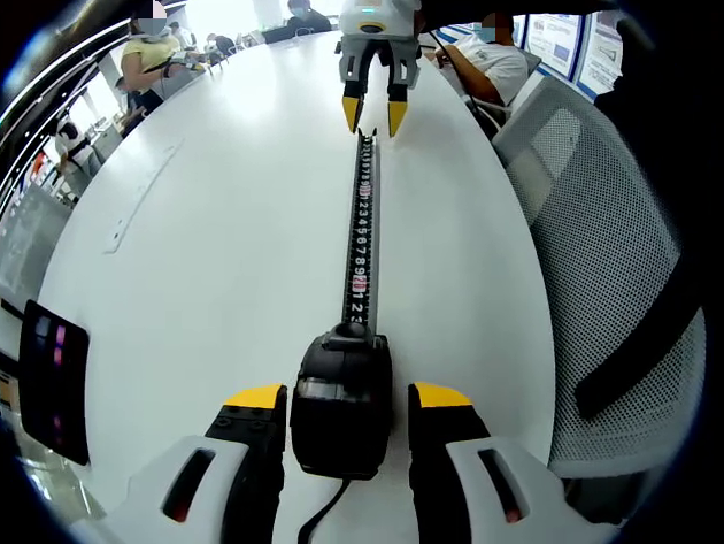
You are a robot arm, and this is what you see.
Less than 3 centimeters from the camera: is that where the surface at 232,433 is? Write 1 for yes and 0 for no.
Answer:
0
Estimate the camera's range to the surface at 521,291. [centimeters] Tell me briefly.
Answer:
The depth of the surface at 521,291 is 20.2 centimeters.
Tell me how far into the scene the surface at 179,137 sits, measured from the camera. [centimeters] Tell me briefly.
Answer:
The camera is separated from the surface at 179,137 by 38.4 centimeters.
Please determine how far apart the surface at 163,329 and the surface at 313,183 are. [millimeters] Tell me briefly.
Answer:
Between the surface at 163,329 and the surface at 313,183, the distance is 238 millimeters.
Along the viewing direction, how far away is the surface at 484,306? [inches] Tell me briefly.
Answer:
The surface at 484,306 appears at a camera distance of 7.8 inches.
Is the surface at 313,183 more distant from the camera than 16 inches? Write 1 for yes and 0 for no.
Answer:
0
